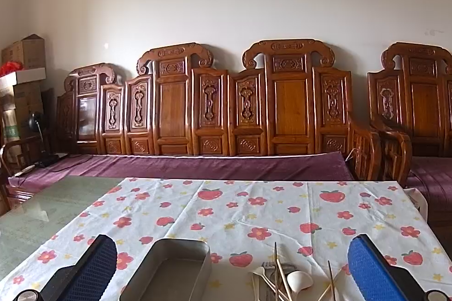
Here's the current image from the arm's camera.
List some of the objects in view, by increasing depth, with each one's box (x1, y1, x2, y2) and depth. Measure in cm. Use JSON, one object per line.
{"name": "purple seat cushion", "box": [9, 152, 353, 194], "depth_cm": 131.9}
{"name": "carved wooden sofa", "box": [56, 40, 381, 179], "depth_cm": 152.5}
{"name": "cardboard box", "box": [1, 34, 46, 69], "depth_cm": 173.3}

